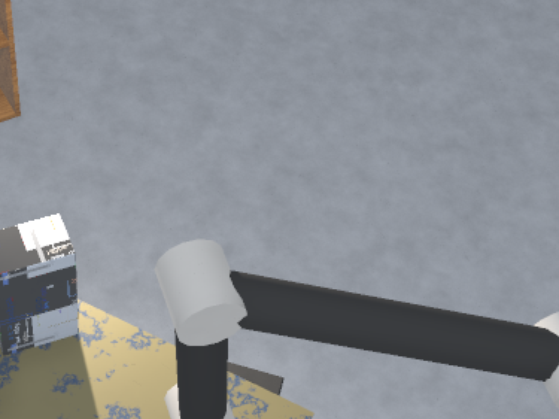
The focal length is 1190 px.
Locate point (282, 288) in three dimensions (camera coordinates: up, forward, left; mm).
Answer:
(-75, 1124, -3)

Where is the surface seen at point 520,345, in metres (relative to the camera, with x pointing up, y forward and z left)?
(-0.133, 1.172, -0.235)

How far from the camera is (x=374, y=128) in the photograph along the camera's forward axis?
9.052 ft

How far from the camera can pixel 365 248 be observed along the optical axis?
2.545m

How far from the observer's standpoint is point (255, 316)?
1.112 m

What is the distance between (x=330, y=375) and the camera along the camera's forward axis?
2.343 metres

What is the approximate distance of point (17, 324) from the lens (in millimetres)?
1444

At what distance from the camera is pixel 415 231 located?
2.587 meters

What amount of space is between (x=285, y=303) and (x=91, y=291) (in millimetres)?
1339

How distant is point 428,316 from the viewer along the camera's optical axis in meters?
1.156

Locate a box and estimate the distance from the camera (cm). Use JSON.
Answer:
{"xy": [30, 284], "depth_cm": 139.0}

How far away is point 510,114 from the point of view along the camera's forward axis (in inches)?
111.67
